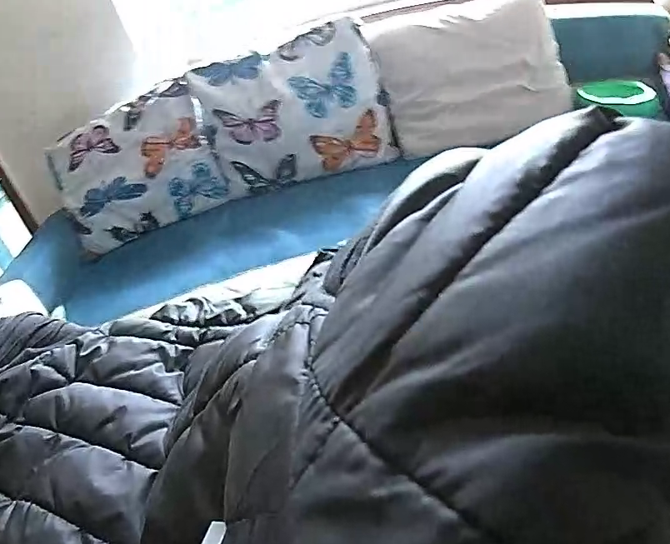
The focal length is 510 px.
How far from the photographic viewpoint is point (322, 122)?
1712mm

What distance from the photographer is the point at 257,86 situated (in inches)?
64.65

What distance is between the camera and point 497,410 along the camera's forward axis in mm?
65

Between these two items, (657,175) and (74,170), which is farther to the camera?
(74,170)

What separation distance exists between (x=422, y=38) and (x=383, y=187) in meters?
0.61

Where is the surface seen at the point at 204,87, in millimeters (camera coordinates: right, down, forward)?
(-434, -654, 1633)

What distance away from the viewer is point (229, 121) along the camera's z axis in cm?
168.9

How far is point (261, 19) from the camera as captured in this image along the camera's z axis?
2.56m

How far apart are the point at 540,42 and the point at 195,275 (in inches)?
56.80

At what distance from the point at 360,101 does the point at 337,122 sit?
11.0cm

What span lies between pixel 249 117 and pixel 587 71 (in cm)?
129.4

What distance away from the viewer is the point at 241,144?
1732mm

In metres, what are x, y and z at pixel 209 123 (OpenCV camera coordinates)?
(-0.425, -0.533, 1.691)

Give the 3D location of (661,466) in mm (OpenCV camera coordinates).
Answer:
(47, 25, 58)

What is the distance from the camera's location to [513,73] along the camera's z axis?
1.66m

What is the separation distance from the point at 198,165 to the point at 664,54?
6.103 ft

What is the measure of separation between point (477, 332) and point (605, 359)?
1.9cm

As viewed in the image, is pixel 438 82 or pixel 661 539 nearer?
pixel 661 539

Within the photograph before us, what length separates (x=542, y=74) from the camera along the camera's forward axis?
5.406 feet

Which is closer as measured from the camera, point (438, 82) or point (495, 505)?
point (495, 505)

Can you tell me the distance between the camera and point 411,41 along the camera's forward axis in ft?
5.54
